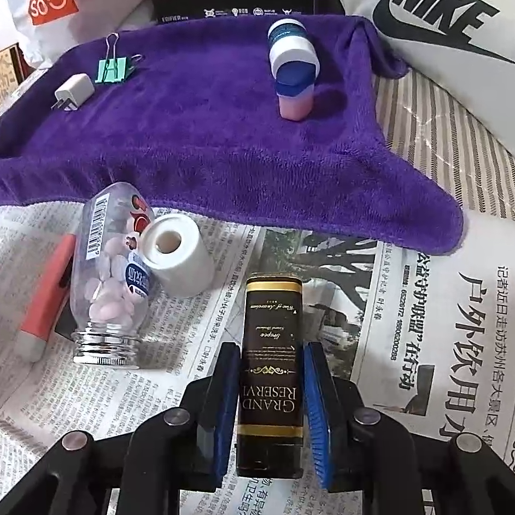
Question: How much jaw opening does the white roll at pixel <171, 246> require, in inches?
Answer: 1.0 inches wide.

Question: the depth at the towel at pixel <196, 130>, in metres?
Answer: Around 0.211 metres.

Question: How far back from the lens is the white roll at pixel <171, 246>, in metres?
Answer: 0.146 metres, roughly.

